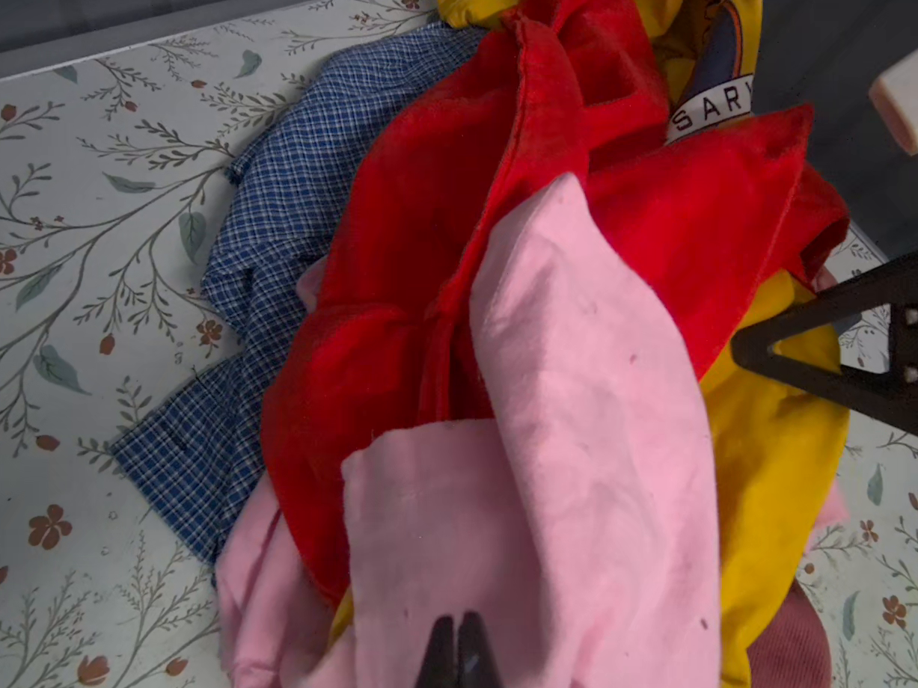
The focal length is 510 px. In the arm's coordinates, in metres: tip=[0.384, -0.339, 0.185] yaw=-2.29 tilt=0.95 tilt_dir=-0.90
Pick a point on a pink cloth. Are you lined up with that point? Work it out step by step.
Pink cloth: at (577, 450)
Spot straight below the gripper: (366, 632)
Gap right in the picture ≈ 0.044 m
Gap up in the picture ≈ 0.044 m
Picture right, in the arm's axes = (cos(yaw), sin(yaw)) = (cos(-2.29), sin(-2.29)) = (-0.659, -0.752)
Picture up, in the arm's axes = (-sin(yaw), cos(yaw)) = (0.752, -0.659)
Move = gap right × picture right + gap up × picture up = 0.044 × (-0.659, -0.752) + 0.044 × (0.752, -0.659) = (0.004, -0.062) m
New position = tip + move = (0.384, -0.339) + (0.004, -0.062) = (0.388, -0.401) m
Distance to move = √(0.004² + (-0.062)²) = 0.062 m
Lined up (within 0.02 m)? 0.062 ≥ 0.02, so no
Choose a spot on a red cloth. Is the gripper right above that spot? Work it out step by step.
Red cloth: at (405, 256)
Spot straight below the gripper: (366, 632)
Gap right in the picture ≈ 0.000 m
Gap up in the picture ≈ 0.144 m
Picture right, in the arm's axes = (cos(yaw), sin(yaw)) = (cos(-2.29), sin(-2.29)) = (-0.659, -0.752)
Picture up, in the arm's axes = (-sin(yaw), cos(yaw)) = (0.752, -0.659)
Move = gap right × picture right + gap up × picture up = 0.000 × (-0.659, -0.752) + 0.144 × (0.752, -0.659) = (0.108, -0.095) m
New position = tip + move = (0.384, -0.339) + (0.108, -0.095) = (0.492, -0.434) m
Distance to move = √(0.108² + (-0.095)²) = 0.144 m
Lined up (within 0.02 m)? 0.144 ≥ 0.02, so no
